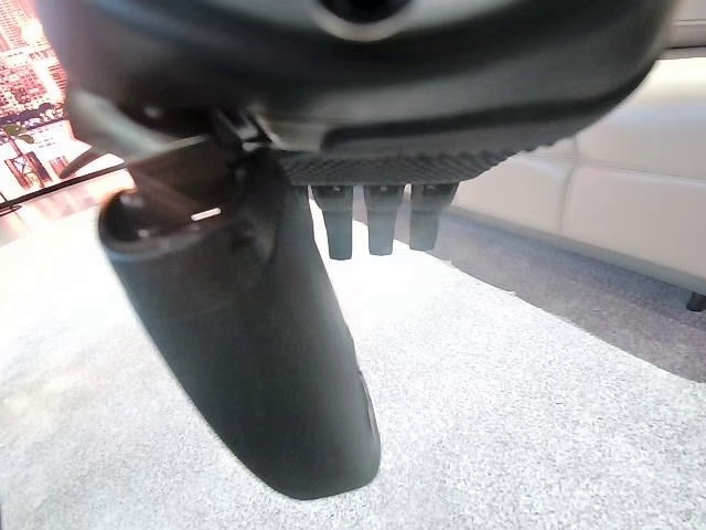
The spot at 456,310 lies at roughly 63.1 centimetres from the camera.
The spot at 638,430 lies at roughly 38.5 centimetres from the camera.
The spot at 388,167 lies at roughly 7.2 centimetres from the camera.
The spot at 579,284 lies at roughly 61.1 centimetres from the camera.
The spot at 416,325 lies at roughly 62.7 centimetres from the camera.
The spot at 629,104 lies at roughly 43.1 centimetres from the camera.
